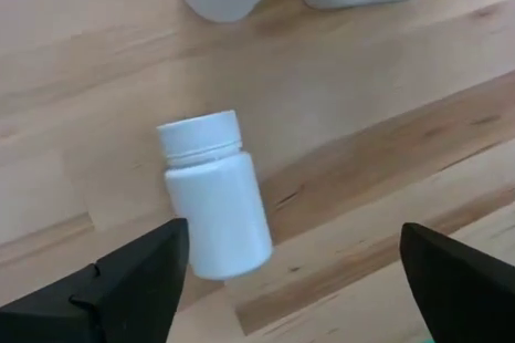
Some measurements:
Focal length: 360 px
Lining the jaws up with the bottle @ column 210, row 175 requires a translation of three centimetres left and one centimetre up.
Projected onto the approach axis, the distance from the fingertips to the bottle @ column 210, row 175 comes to four centimetres.
